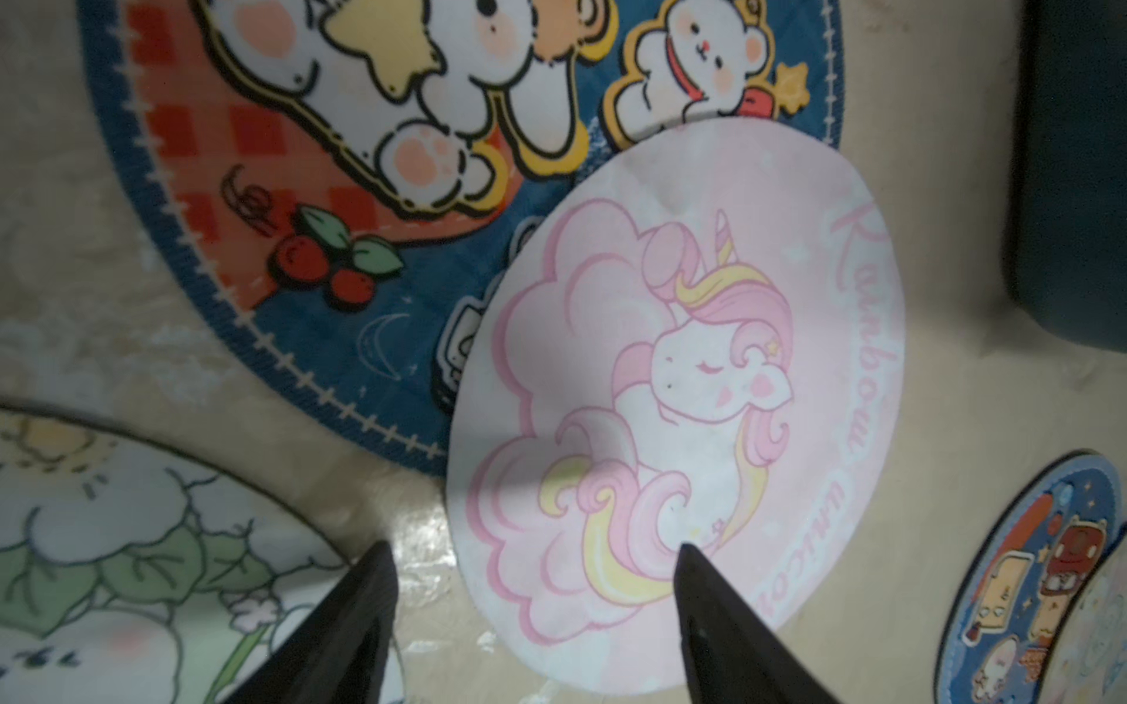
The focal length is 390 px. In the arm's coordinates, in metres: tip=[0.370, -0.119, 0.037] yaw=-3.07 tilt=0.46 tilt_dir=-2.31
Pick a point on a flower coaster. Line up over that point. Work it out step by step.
Flower coaster: pixel (122, 535)
Going straight down, the gripper lands at: (530, 524)
Gap right in the picture: about -0.087 m
Gap up in the picture: about 0.015 m (measured in the arm's xy plane; from this camera angle, the point appears below the landing spot)
Picture right, in the arm's axes = (cos(yaw), sin(yaw)) = (cos(-3.07), sin(-3.07)) = (-0.997, -0.072)
Picture up, in the arm's axes = (-sin(yaw), cos(yaw)) = (0.072, -0.997)
Move = gap right * picture right + gap up * picture up = -0.087 * (-0.997, -0.072) + 0.015 * (0.072, -0.997) = (0.088, -0.009) m
New position = tip + move = (0.370, -0.119) + (0.088, -0.009) = (0.458, -0.128) m
Distance to move = sqrt(0.088^2 + (-0.009)^2) = 0.088 m
Lined up before moving (within 0.02 m)? 0.088 >= 0.02, so no
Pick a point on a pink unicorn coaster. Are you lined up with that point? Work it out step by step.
Pink unicorn coaster: pixel (671, 396)
Going straight down, the gripper lands at: (530, 524)
Gap right in the picture: about 0.044 m
Gap up in the picture: about 0.031 m
Picture right, in the arm's axes = (cos(yaw), sin(yaw)) = (cos(-3.07), sin(-3.07)) = (-0.997, -0.072)
Picture up, in the arm's axes = (-sin(yaw), cos(yaw)) = (0.072, -0.997)
Move = gap right * picture right + gap up * picture up = 0.044 * (-0.997, -0.072) + 0.031 * (0.072, -0.997) = (-0.042, -0.034) m
New position = tip + move = (0.370, -0.119) + (-0.042, -0.034) = (0.328, -0.153) m
Distance to move = sqrt((-0.042)^2 + (-0.034)^2) = 0.054 m
Lined up (within 0.02 m)? 0.054 >= 0.02, so no
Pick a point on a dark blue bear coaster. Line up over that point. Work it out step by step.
Dark blue bear coaster: pixel (365, 201)
Going straight down, the gripper lands at: (530, 524)
Gap right in the picture: about -0.036 m
Gap up in the picture: about 0.080 m
Picture right, in the arm's axes = (cos(yaw), sin(yaw)) = (cos(-3.07), sin(-3.07)) = (-0.997, -0.072)
Picture up, in the arm's axes = (-sin(yaw), cos(yaw)) = (0.072, -0.997)
Move = gap right * picture right + gap up * picture up = -0.036 * (-0.997, -0.072) + 0.080 * (0.072, -0.997) = (0.042, -0.077) m
New position = tip + move = (0.370, -0.119) + (0.042, -0.077) = (0.412, -0.196) m
Distance to move = sqrt(0.042^2 + (-0.077)^2) = 0.088 m
Lined up before moving (within 0.02 m)? 0.088 >= 0.02, so no
